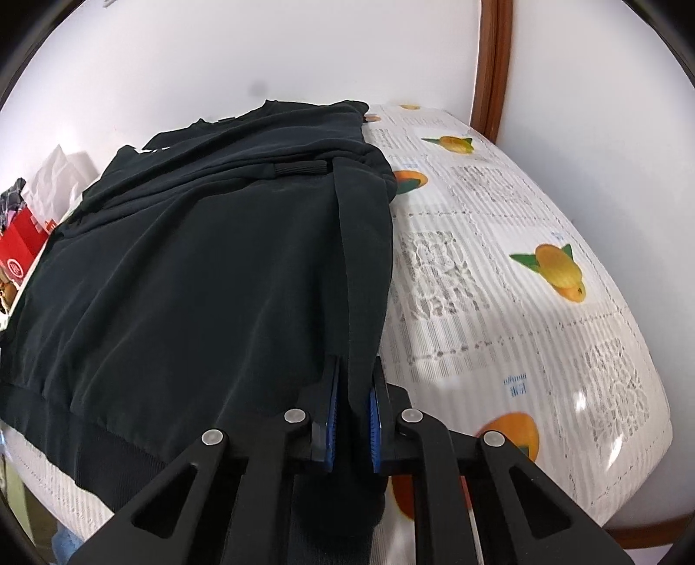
How far does pixel <232, 98> lie from the point of view of this shot? Answer in centimeters.
41.8cm.

Depth estimate for pixel <454, 384>, please. Answer in centimeters.
11.9cm.

How far from pixel <531, 382> is pixel <454, 384>? Answer in centimeters.
4.9cm.

Which has the larger depth value, pixel <306, 137> or pixel <138, 314>?
Pixel <306, 137>.

Which is closest to the camera between pixel <374, 186> and pixel <549, 117>?
Pixel <374, 186>.

How far into the scene is pixel <531, 382>, counting from the camera? Answer in centimeters.
11.7cm.

